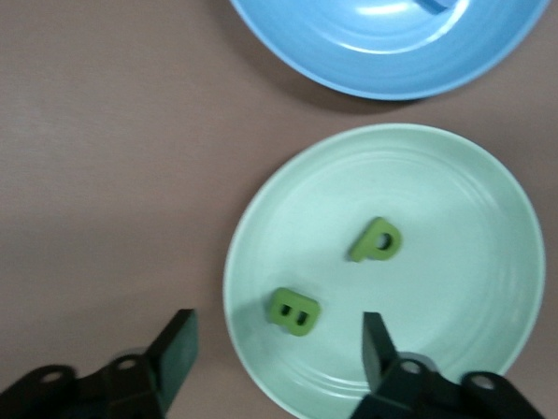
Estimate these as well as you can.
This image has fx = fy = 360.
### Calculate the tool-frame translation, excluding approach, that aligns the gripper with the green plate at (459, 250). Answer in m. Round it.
0.11 meters right, 0.02 meters up

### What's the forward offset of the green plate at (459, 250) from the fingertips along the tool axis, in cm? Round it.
about 8 centimeters

